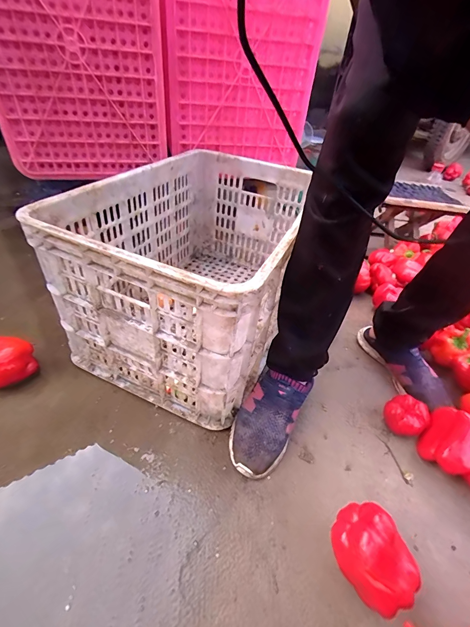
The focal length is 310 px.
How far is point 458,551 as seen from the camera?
0.418m

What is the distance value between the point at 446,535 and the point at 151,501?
0.409m

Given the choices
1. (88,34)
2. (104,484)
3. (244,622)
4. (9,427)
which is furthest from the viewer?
(88,34)

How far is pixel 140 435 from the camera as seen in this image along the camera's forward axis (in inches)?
19.80

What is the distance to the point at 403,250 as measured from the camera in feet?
3.285

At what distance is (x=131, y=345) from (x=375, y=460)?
42.9 cm

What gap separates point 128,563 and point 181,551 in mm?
63

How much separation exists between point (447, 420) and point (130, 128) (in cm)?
87.4

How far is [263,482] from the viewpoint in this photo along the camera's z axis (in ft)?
1.501

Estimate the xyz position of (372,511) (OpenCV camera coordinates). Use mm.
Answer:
(160, 231, 365)

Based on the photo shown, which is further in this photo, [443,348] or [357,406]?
[443,348]

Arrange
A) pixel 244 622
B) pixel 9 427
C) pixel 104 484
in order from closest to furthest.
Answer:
pixel 244 622
pixel 104 484
pixel 9 427

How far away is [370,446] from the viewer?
1.706 feet

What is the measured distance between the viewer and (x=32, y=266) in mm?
846

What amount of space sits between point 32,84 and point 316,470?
903mm

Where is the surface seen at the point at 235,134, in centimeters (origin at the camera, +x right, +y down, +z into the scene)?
(0.1, -45.5, 79.7)

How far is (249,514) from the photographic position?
0.425 m

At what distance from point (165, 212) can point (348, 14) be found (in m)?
0.624

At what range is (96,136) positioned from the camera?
2.372ft

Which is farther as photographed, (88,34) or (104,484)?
(88,34)

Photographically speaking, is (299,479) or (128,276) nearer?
(128,276)

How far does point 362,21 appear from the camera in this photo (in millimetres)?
734

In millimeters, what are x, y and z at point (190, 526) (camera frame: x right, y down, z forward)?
(-59, 278, 409)
